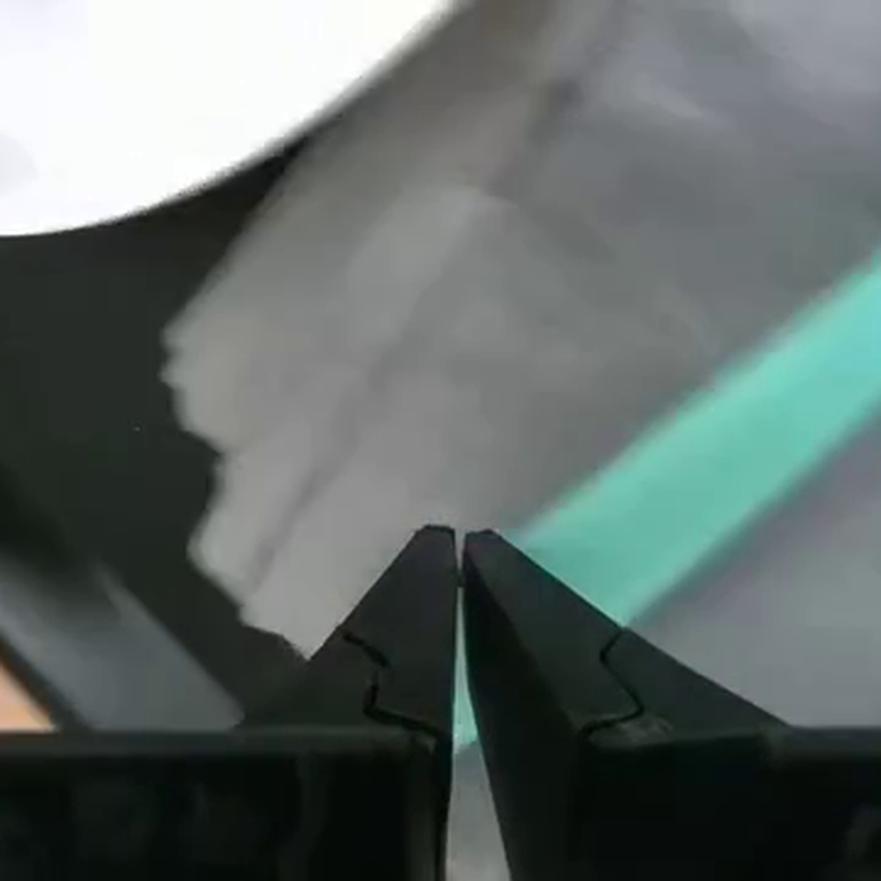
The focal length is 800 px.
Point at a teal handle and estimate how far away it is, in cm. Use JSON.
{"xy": [720, 461], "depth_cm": 9.9}
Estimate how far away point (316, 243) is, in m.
0.13
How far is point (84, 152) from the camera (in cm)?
13.6
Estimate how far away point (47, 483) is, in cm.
17.3
